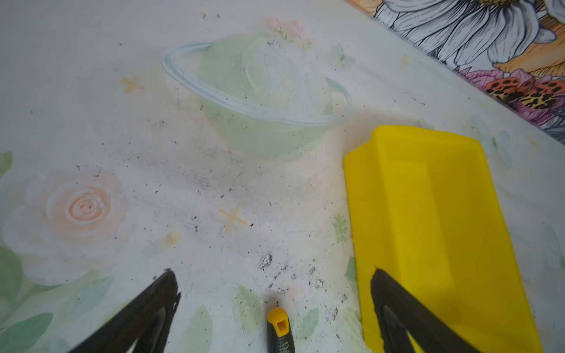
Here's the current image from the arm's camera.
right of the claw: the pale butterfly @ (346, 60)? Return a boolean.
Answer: True
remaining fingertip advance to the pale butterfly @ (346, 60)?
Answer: Close to 13.0 inches.
